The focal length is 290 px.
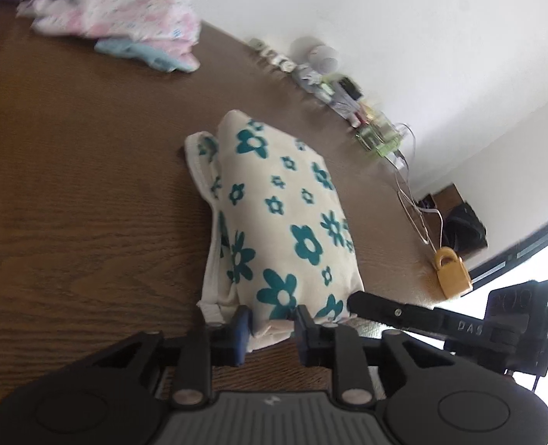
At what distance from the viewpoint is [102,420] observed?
0.141ft

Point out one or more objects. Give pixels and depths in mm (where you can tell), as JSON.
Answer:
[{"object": "white cable", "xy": [413, 205]}, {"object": "brown wooden table", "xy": [73, 197], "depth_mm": 145}]

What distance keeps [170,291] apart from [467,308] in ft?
6.029

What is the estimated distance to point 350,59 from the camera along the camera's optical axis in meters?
0.721

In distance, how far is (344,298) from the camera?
20.1cm

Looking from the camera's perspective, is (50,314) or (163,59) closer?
(50,314)

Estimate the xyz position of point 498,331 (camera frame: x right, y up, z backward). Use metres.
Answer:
(0.157, -0.071, -0.143)

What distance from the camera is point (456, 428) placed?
0.040 metres

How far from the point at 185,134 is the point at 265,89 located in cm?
28.3

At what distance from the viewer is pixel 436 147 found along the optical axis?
1259 mm

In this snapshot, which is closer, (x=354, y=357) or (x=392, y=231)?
(x=354, y=357)

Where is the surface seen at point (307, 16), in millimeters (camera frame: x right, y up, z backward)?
(82, 511, -572)

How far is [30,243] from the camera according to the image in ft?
0.370

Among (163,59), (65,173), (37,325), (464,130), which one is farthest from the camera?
(464,130)

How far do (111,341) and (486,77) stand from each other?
55.59 inches

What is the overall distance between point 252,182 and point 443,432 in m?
0.175

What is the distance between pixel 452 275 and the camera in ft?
2.142

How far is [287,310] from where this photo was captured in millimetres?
155
